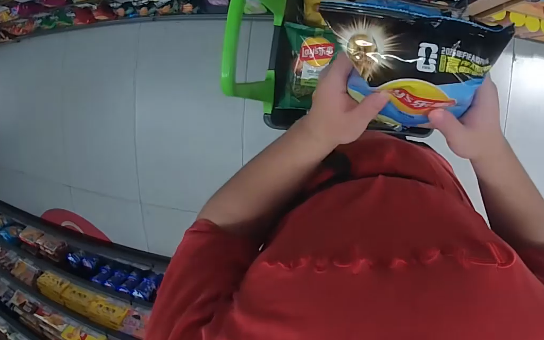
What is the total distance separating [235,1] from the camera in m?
0.508

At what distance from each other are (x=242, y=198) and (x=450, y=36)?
27.8cm

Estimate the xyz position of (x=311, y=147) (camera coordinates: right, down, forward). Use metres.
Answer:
(0.046, -0.026, 0.381)

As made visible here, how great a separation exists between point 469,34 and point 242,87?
46.8cm

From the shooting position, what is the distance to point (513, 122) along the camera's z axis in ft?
3.845

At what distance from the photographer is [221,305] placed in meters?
0.248

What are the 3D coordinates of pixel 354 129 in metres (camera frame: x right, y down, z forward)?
(0.089, -0.044, 0.344)

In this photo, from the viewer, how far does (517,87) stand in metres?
1.124

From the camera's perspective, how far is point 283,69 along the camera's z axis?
0.742 metres

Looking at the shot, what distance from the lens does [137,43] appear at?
1443 mm

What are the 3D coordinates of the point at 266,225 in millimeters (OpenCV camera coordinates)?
(-7, 60, 353)

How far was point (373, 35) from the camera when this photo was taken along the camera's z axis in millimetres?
231

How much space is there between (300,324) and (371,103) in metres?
0.218

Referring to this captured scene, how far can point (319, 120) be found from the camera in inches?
14.32

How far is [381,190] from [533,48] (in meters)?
1.392

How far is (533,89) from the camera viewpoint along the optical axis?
3.595 feet
